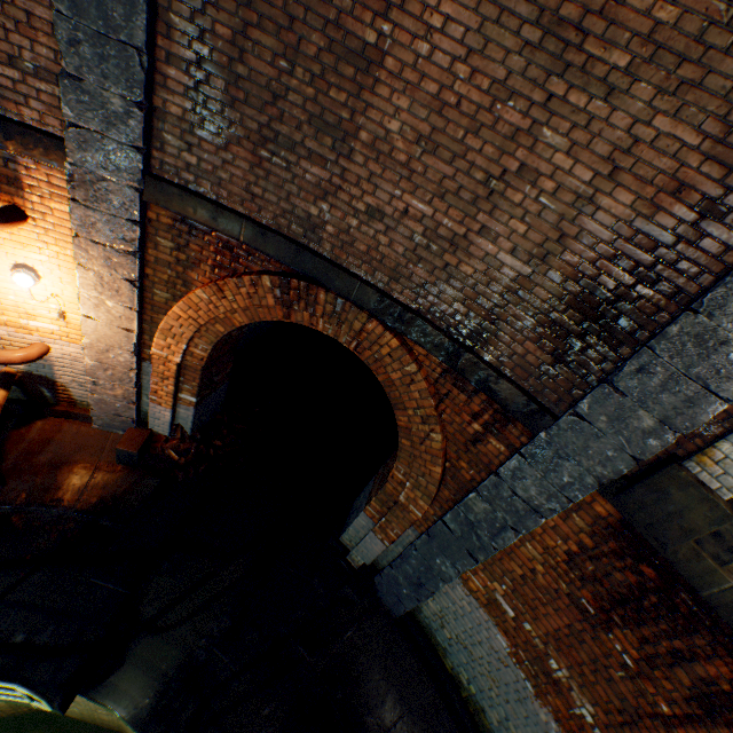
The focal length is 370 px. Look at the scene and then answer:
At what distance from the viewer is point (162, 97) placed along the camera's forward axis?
3389 millimetres

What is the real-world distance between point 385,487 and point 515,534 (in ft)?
6.42

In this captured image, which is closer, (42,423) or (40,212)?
(40,212)

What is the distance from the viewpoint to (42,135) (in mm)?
3477

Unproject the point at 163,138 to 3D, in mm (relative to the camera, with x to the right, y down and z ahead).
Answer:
(-1994, -2242, 3596)

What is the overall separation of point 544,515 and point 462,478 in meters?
1.02

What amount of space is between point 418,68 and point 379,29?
414 mm

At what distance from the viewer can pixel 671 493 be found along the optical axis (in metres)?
2.96

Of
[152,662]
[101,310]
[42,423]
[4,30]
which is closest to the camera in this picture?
[4,30]

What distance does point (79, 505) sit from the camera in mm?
5617

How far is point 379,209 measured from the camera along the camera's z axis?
3611mm

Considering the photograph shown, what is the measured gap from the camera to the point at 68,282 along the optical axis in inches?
181

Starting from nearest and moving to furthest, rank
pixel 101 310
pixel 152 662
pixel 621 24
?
pixel 621 24
pixel 101 310
pixel 152 662

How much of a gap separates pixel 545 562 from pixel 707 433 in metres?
2.16

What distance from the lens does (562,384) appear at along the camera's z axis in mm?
3496

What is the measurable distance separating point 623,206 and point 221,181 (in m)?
3.68

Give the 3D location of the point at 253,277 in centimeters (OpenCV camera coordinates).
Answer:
(-131, -103, 425)

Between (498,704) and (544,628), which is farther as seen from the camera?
(498,704)

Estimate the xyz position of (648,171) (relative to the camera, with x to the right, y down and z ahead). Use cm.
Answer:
(205, -142, 266)

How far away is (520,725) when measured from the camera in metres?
4.63

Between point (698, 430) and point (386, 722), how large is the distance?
5633 mm

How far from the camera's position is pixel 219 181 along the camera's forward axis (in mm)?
3807

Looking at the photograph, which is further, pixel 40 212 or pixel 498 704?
pixel 498 704
